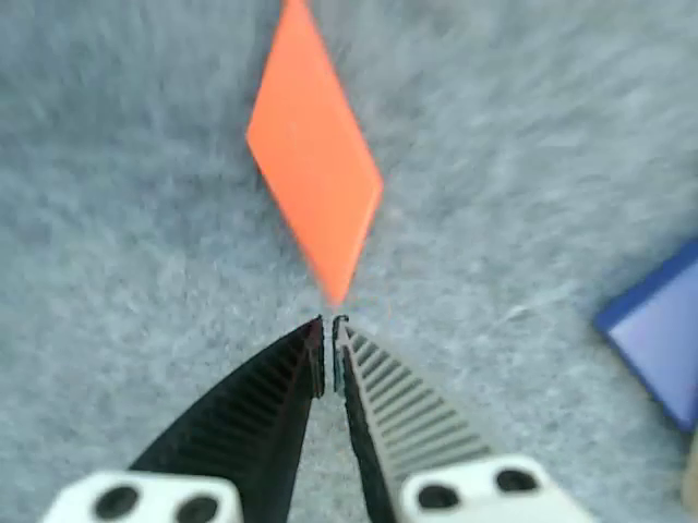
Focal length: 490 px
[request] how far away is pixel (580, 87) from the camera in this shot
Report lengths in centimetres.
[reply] 11.8 cm
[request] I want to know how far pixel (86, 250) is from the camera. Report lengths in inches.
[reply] 5.6 in
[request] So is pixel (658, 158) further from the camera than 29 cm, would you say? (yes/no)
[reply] no
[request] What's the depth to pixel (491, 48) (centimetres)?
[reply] 11.6 cm
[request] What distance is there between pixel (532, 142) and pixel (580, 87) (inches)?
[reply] 0.6 in
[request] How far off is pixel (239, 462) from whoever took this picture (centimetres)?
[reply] 8.3 cm
